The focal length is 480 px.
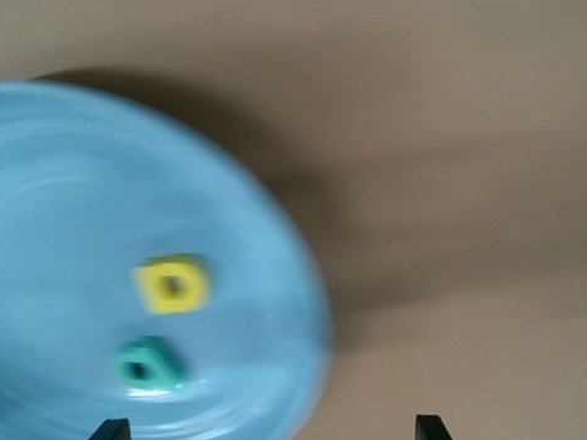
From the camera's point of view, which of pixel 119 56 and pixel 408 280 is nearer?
pixel 119 56

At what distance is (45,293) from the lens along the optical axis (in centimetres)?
21.2

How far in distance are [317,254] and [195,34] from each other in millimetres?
95

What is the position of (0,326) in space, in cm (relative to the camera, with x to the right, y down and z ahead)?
(-13.6, 4.9, 22.2)

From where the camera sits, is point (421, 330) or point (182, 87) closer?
point (182, 87)

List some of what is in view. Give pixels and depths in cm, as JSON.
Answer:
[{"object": "blue plate", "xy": [17, 179], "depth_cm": 18.9}]

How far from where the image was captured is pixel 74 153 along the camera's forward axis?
0.599ft

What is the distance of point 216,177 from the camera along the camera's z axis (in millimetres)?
172

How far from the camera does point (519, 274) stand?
19.7 cm

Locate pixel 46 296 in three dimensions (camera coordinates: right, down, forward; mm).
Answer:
(-109, 34, 213)

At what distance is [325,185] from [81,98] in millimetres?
89

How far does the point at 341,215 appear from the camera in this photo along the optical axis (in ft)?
0.628

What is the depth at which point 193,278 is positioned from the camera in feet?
0.647

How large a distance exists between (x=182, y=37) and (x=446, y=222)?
11.9cm

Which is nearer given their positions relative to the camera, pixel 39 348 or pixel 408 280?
pixel 408 280

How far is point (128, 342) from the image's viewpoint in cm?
22.0

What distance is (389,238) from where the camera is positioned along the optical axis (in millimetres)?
194

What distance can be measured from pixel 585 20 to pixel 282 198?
120mm
